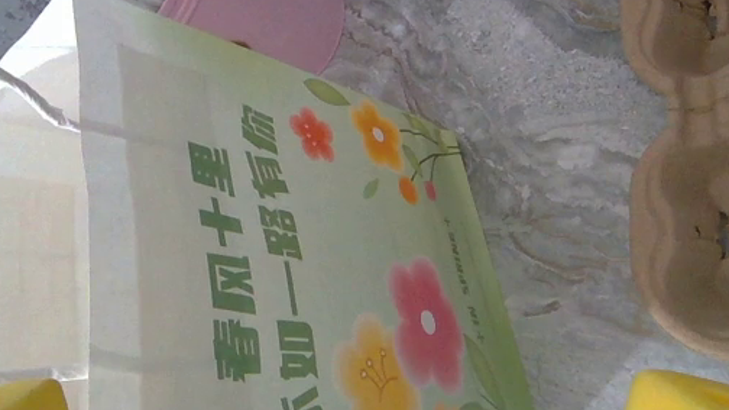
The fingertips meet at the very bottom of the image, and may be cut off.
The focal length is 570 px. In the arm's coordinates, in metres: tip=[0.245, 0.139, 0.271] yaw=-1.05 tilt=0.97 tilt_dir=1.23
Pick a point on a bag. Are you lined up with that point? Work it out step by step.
Bag: pixel (245, 265)
Spot straight below the gripper: (681, 348)
Error right in the image: about -0.099 m
Error up in the image: about 0.034 m
Image right, in the arm's axes = (cos(yaw), sin(yaw)) = (cos(-1.05), sin(-1.05)) = (0.498, -0.867)
Image up, in the arm's axes = (-sin(yaw), cos(yaw)) = (0.867, 0.498)
Move = error right * image right + error up * image up = -0.099 * (0.498, -0.867) + 0.034 * (0.867, 0.498) = (-0.020, 0.103) m
Target = tip + move = (0.245, 0.139) + (-0.020, 0.103) = (0.225, 0.242) m
Length of the move = sqrt((-0.020)^2 + 0.103^2) = 0.105 m
Lined up (within 0.02 m)? 0.105 >= 0.02, so no
